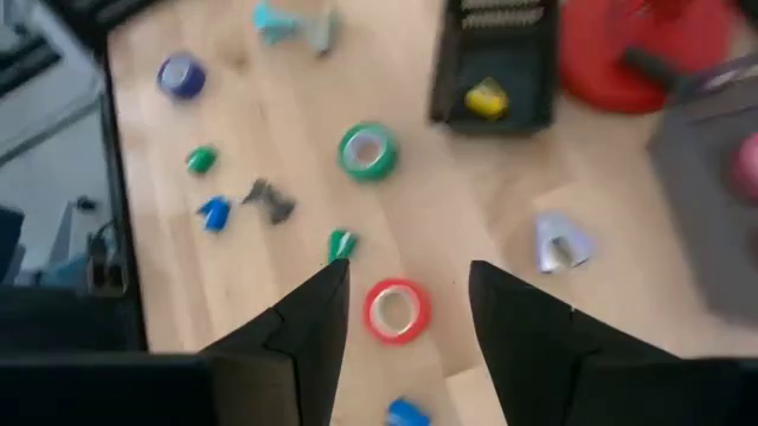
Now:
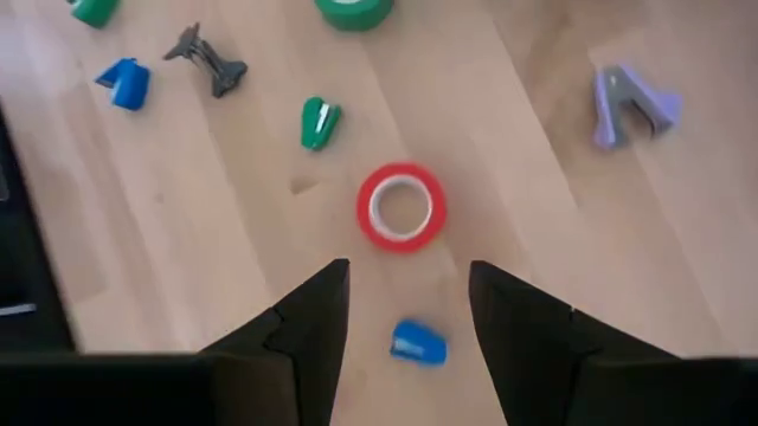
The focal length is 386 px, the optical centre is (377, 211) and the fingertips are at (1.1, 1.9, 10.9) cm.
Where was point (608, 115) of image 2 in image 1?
[543, 249]
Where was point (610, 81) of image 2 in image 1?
[546, 223]
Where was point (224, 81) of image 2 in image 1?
[278, 214]
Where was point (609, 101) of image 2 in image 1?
[544, 238]
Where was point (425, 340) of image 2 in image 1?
[413, 415]
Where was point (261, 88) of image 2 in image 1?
[303, 220]
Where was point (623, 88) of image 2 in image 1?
[556, 229]
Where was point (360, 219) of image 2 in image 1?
[365, 317]
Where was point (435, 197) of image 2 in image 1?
[420, 303]
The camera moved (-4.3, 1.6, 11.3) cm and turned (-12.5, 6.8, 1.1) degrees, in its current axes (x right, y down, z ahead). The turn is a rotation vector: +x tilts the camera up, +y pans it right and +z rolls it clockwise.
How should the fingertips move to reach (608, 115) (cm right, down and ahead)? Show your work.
In image 1: (543, 249)
Lens distortion: small
Corrected for the turn = (543, 249) rotated by (12.5, -6.8, -1.1) degrees = (491, 162)
Shift in x = 491 − 608 = -117 px
Pixels from centre = 491 − 377 = 114 px
Depth = (focal length × move right − pixels from centre × move ahead) ÷ shift = (386 × (-4.3) − 114 × 11.3) ÷ (-117) = (-1659.8 − 1288.2) ÷ (-117) = -2948 ÷ (-117) = 25.2 cm
Right of the camera = (x − centre x) × depth ÷ focal length = (608 − 377) × 25.2 ÷ 386 = 15.1 cm
Down from the camera = (y − centre y) × depth ÷ focal length = (115 − 211) × 25.2 ÷ 386 = -6.3 cm
From the fingertips = (right, down, depth) − fingertips = (15.1, -6.3, 25.2) − (1.1, 1.9, 10.9) = (14.0, -8.2, 14.3) cm
Between the fingers? no
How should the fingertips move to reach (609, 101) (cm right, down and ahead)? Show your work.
In image 1: (544, 238)
Lens distortion: small
Corrected for the turn = (544, 238) rotated by (12.5, -6.8, -1.1) degrees = (493, 151)
Shift in x = 493 − 609 = -116 px
Pixels from centre = 493 − 377 = 116 px
Depth = (focal length × move right − pixels from centre × move ahead) ÷ shift = (386 × (-4.3) − 116 × 11.3) ÷ (-116) = (-1659.8 − 1310.8) ÷ (-116) = -2970.6 ÷ (-116) = 25.6 cm
Right of the camera ≈ 15.5 cm
Down from the camera ≈ -7.4 cm
From the fingertips = (right, down, depth) − fingertips = (15.5, -7.4, 25.6) − (1.1, 1.9, 10.9) = (14.4, -9.3, 14.7) cm
Between the fingers? no
